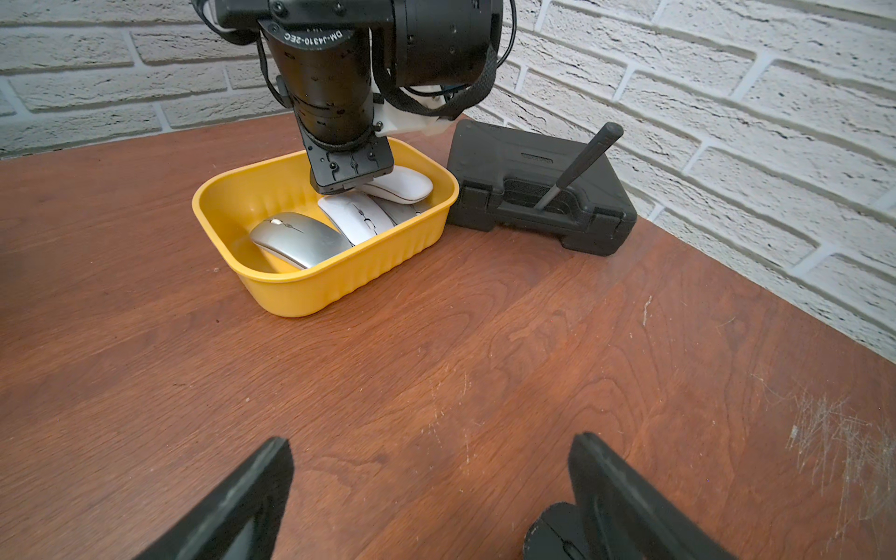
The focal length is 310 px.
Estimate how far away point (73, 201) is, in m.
0.342
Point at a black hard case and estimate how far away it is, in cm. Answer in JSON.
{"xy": [537, 189], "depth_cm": 39.8}
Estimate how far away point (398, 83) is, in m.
0.218
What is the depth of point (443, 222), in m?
0.348
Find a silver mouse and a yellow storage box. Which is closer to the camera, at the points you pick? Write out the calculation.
Silver mouse: at (301, 237), depth ≈ 32.0 cm
Yellow storage box: at (339, 290), depth ≈ 28.8 cm
Comparison: 28.8 < 32.0
Closer to the camera: yellow storage box
